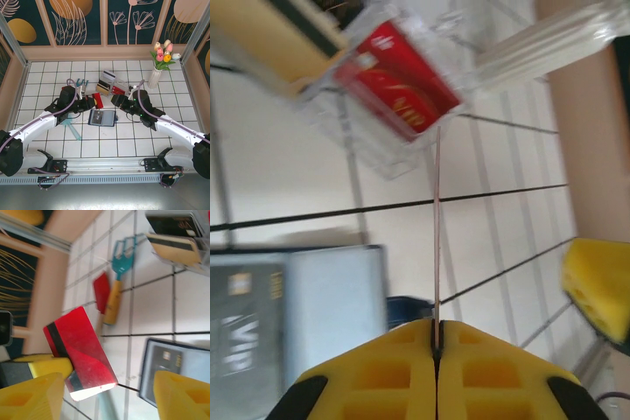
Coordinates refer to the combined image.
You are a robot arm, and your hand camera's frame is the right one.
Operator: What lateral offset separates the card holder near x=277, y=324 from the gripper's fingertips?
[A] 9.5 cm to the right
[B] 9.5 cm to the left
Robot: [B] 9.5 cm to the left
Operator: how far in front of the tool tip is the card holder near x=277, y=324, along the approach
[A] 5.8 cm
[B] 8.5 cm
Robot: [B] 8.5 cm
